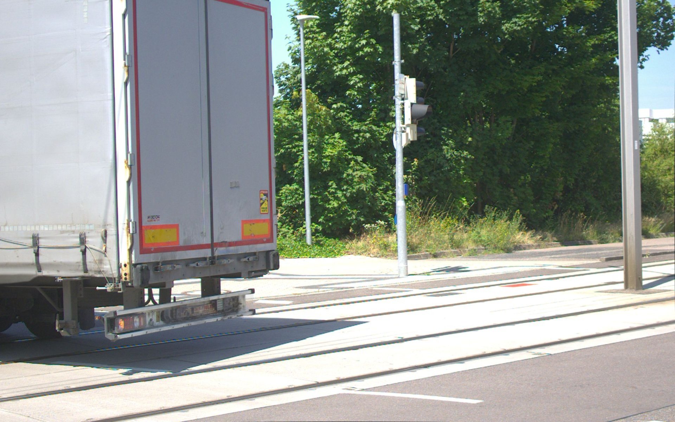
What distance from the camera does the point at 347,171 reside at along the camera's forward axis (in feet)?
93.3

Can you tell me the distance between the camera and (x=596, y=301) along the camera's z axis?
16414 millimetres

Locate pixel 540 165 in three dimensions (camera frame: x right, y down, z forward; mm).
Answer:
(5589, -1110, 32852)

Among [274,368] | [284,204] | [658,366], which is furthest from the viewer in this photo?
[284,204]

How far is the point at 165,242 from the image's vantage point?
10.5 metres

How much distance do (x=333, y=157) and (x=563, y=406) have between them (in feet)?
64.4

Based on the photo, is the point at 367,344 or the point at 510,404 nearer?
the point at 510,404

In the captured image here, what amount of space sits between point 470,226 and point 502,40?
16.2 ft

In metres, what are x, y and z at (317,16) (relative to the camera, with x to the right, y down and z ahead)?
(-0.40, -4.26, 27.10)

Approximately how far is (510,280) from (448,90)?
36.2 feet

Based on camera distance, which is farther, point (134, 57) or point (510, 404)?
point (134, 57)

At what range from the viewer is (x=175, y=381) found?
420 inches

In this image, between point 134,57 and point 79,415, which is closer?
point 79,415

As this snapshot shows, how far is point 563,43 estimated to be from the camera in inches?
1258

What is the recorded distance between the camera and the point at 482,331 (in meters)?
13.5

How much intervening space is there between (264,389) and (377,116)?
63.2ft

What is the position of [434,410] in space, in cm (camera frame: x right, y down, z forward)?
(72, 147, 876)

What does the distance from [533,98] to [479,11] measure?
13.3 ft

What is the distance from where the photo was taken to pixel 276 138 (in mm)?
12154

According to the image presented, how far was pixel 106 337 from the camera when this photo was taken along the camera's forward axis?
1144cm

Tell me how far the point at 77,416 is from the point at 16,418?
0.45 meters

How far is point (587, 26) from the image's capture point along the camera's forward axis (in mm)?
30887

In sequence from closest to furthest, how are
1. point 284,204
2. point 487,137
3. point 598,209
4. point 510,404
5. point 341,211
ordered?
point 510,404, point 284,204, point 341,211, point 487,137, point 598,209
